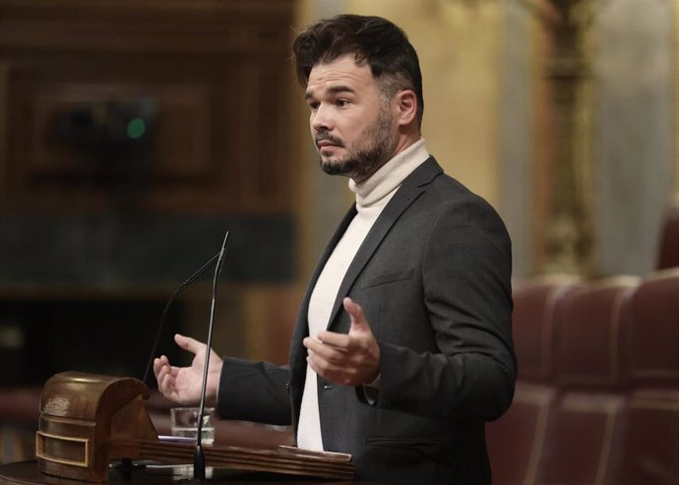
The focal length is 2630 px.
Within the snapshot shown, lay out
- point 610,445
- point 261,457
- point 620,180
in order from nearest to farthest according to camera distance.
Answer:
point 261,457, point 610,445, point 620,180

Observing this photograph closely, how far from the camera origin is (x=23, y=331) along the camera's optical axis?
11.0 m

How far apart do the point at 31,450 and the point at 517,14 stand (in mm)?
3925

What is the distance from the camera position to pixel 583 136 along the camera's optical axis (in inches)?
391

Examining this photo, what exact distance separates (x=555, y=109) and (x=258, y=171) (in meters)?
1.72

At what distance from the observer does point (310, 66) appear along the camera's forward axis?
4.08 m

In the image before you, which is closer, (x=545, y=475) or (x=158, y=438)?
(x=158, y=438)

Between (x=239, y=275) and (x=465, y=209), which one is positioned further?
(x=239, y=275)

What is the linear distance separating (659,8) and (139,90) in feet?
7.11

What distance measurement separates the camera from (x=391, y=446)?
3555mm

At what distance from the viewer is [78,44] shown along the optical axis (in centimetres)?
1073

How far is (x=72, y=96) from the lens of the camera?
10656 millimetres

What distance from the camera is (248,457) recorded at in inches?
131

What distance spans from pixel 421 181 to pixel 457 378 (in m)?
0.60

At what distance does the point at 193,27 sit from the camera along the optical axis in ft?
35.8

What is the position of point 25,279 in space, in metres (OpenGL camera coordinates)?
(-1.28, -0.15, -10.67)

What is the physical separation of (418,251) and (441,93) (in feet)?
23.5

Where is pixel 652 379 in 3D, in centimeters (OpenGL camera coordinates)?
(74, -32, -620)

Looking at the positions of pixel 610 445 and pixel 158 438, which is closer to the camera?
pixel 158 438

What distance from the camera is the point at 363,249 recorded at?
3.77m

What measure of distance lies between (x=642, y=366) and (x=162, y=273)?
15.4 feet

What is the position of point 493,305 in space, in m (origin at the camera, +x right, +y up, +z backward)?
(0.21, -0.08, -3.50)

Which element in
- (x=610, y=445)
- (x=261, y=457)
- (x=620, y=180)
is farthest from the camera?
(x=620, y=180)
